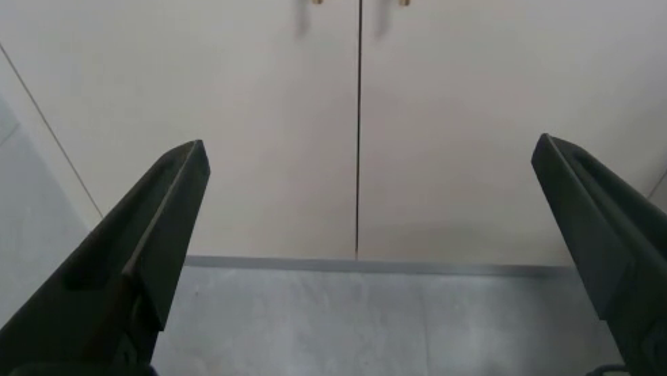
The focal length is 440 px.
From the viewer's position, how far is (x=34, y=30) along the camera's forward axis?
0.457 meters

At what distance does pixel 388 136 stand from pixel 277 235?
249mm

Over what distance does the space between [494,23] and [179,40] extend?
1.039ft

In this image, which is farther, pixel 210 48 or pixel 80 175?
pixel 80 175

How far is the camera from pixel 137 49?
0.461 m

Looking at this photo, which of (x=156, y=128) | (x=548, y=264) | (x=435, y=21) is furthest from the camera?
(x=548, y=264)

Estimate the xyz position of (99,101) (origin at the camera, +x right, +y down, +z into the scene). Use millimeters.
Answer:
(-274, -102, 514)

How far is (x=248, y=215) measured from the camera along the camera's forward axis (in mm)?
644

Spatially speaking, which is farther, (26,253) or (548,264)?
(548,264)

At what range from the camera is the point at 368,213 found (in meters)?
0.635

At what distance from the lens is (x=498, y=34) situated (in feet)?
1.420

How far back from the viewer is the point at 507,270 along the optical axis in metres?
0.812

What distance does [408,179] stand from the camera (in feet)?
1.914

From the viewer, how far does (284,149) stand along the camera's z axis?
1.809 ft

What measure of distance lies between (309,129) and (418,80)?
0.456 ft

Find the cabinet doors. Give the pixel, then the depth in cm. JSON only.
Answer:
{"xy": [357, 60], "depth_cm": 45.8}

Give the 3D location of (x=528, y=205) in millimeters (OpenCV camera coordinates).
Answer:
(271, 24, 616)

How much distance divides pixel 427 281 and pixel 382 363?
6.66 inches
